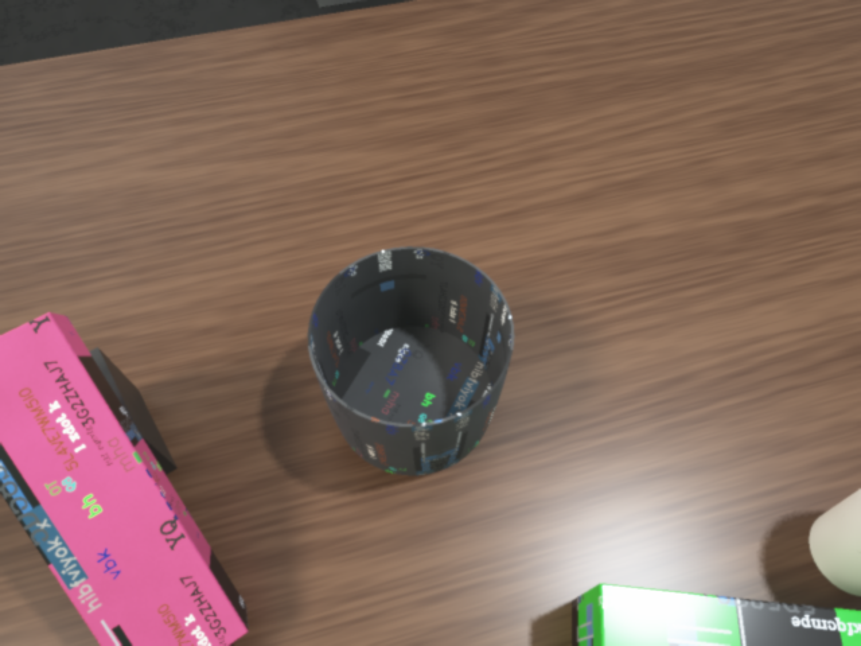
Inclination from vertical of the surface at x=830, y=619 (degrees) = 90
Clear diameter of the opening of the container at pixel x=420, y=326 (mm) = 81
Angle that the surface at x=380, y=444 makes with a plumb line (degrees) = 1
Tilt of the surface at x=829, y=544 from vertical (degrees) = 6
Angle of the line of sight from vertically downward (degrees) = 30
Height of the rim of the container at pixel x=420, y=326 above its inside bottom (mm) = 64
